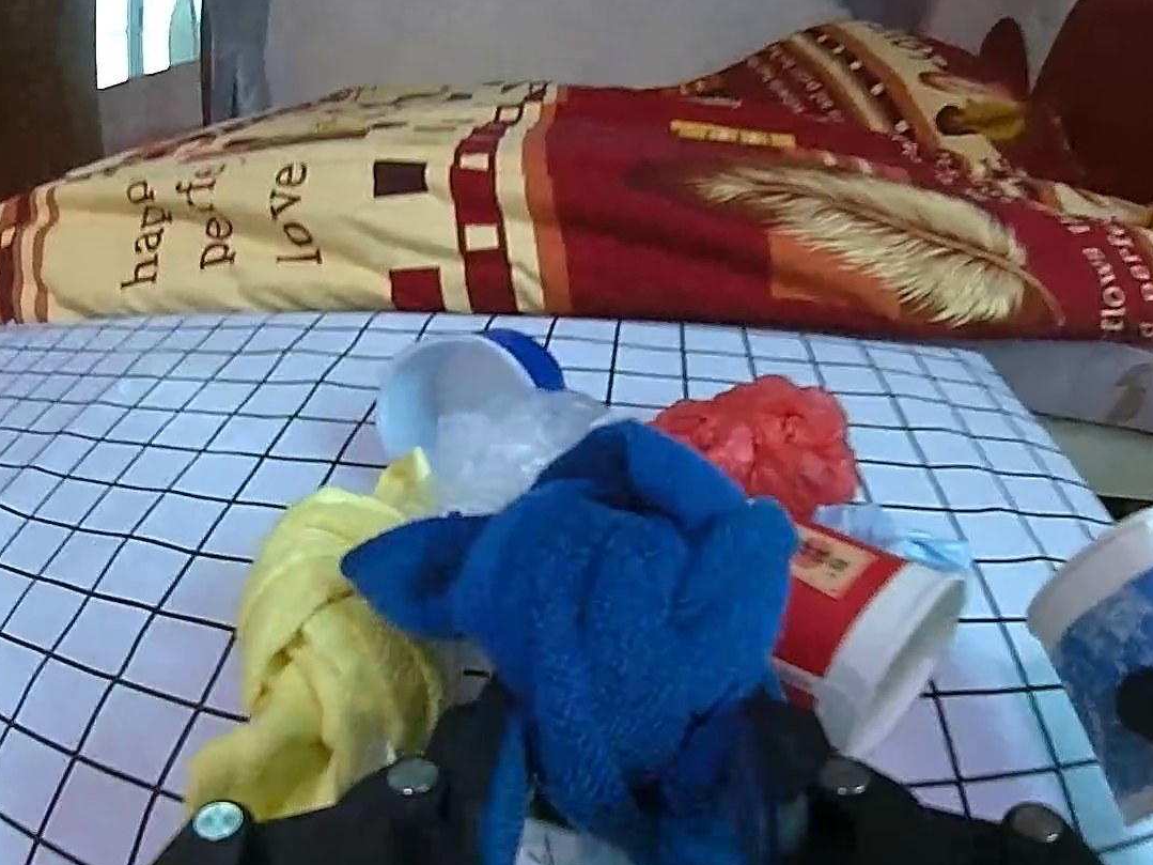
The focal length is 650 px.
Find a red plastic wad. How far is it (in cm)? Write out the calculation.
Pixel: (773, 444)
Opposite edges: (719, 393), (857, 493)
Span in the image = √((857 - 719)² + (493 - 393)²) = 170 px
Actual span ≈ 7.7 cm
Depth = focal length · actual span / span in the image = 650 · 7.7 / 170 = 29.4 cm
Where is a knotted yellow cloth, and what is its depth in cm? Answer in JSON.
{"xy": [313, 647], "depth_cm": 13.4}
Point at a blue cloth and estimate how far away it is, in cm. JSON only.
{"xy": [634, 615], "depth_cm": 11.2}
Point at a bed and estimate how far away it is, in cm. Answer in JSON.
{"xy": [538, 219], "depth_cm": 47.2}
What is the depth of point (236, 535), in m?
0.269
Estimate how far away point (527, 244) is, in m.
0.474
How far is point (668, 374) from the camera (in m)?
0.411
